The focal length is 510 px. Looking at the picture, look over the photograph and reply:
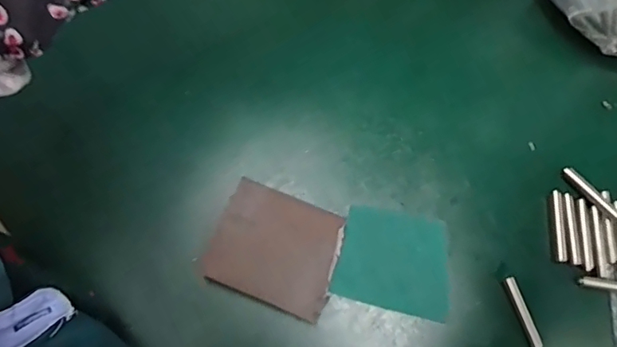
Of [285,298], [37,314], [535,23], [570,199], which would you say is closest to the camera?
[37,314]

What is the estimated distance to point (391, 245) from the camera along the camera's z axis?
14.04 inches

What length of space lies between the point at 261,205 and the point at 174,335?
0.344 ft

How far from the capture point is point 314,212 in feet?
1.099

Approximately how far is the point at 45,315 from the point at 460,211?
0.265 meters

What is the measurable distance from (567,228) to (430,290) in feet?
0.341

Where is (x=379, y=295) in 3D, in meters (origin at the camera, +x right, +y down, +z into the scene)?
(0.048, 0.083, 0.349)

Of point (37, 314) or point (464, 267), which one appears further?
point (464, 267)

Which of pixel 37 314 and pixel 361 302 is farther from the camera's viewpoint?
pixel 361 302

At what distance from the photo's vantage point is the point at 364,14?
44.4cm

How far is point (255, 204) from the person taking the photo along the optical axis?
33.9 cm

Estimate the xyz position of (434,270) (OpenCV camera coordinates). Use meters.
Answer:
(0.086, 0.066, 0.351)

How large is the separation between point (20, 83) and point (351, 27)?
0.940 ft

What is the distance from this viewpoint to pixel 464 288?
35.0cm

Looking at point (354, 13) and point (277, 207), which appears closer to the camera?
point (277, 207)

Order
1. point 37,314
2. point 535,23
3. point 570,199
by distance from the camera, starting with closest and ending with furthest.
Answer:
point 37,314 → point 570,199 → point 535,23

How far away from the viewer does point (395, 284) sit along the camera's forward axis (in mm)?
351

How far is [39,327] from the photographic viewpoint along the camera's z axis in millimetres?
218

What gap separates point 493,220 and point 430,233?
0.158 ft

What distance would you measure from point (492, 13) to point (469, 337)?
268mm

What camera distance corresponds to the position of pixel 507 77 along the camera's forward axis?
43.2 cm

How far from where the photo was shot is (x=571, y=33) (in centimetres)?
41.8

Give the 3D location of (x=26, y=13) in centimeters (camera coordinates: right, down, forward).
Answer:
(-10.9, -6.2, 19.9)
